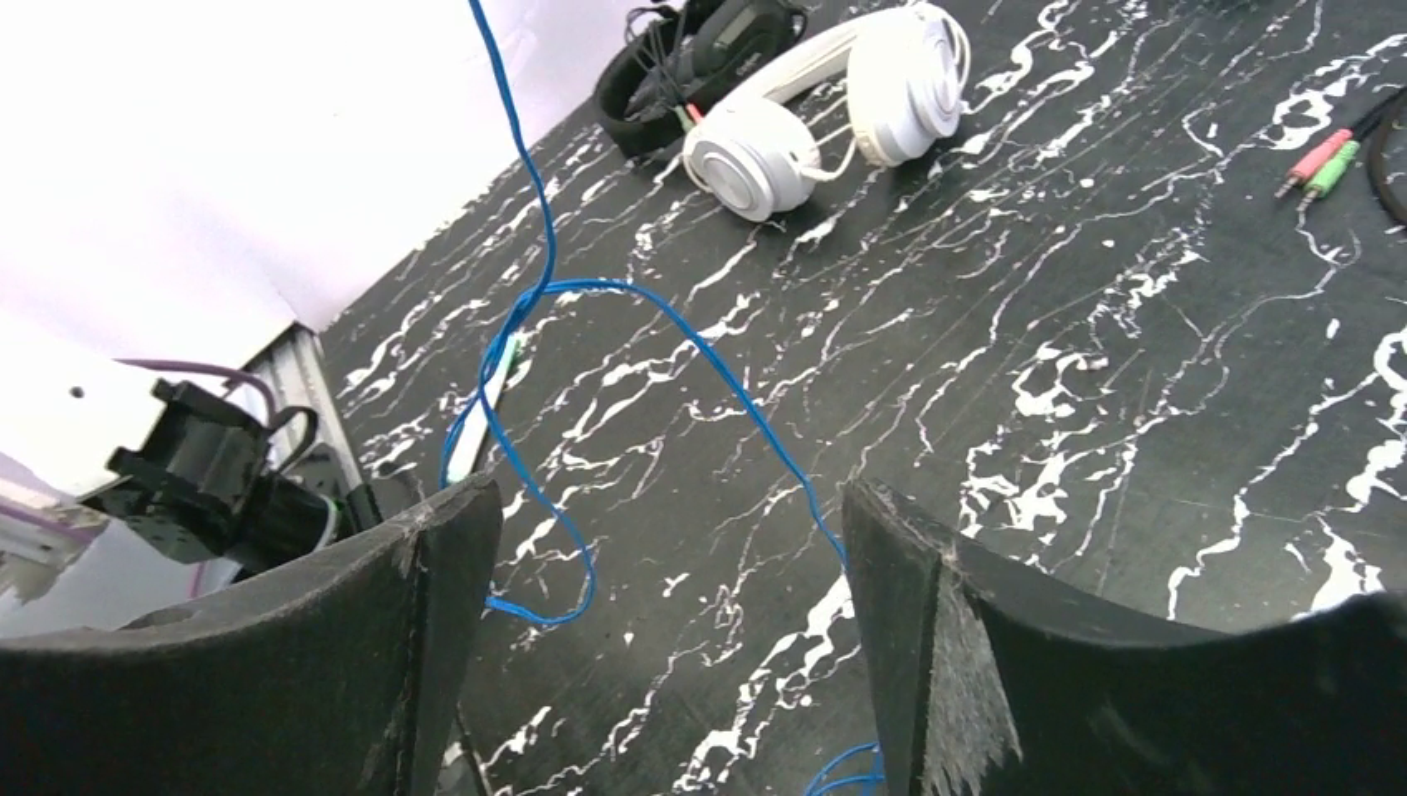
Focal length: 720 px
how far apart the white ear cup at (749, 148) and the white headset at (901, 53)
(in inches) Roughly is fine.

approximately 4 in

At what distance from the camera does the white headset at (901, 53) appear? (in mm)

approximately 413 mm

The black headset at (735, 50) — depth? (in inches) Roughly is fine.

approximately 21 in

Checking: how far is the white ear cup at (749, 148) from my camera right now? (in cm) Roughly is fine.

approximately 44 cm

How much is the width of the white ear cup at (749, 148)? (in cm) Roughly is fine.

approximately 8 cm

